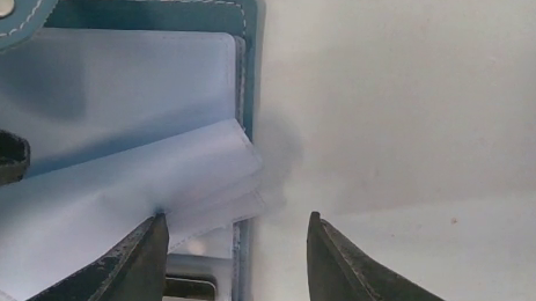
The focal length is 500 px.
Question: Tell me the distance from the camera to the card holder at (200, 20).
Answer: 13.6 cm

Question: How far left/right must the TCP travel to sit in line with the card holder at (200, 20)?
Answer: Left by 0.9 cm

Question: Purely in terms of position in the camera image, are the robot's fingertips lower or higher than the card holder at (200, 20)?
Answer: Lower

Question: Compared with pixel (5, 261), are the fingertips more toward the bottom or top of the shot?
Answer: Top

